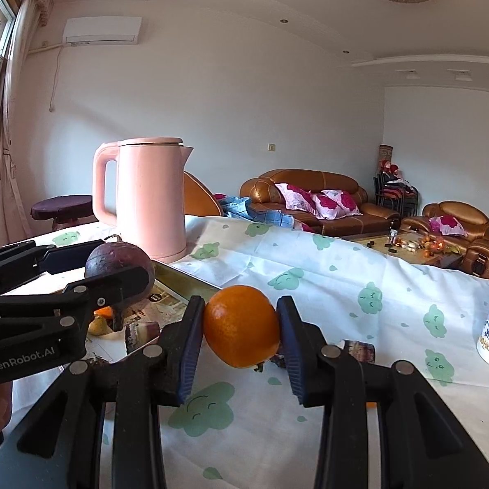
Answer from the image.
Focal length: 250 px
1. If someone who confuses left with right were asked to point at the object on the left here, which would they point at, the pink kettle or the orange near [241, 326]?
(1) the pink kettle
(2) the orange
2
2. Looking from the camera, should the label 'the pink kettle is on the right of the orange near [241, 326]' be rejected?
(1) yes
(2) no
1
